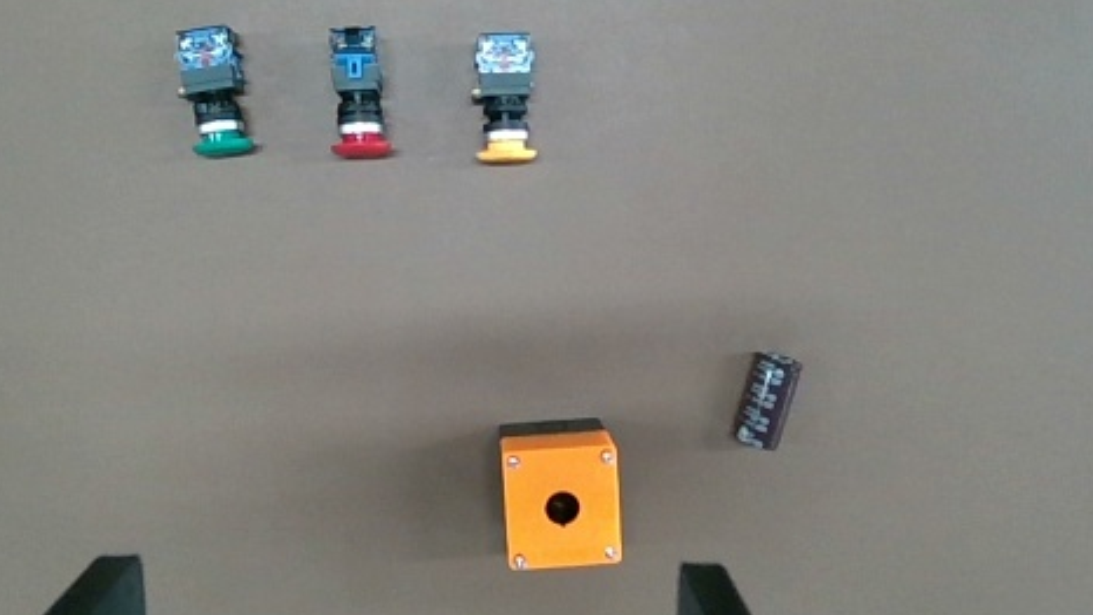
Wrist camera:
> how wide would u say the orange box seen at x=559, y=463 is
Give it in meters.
~0.071 m
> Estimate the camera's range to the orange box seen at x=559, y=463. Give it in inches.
~22.4 in
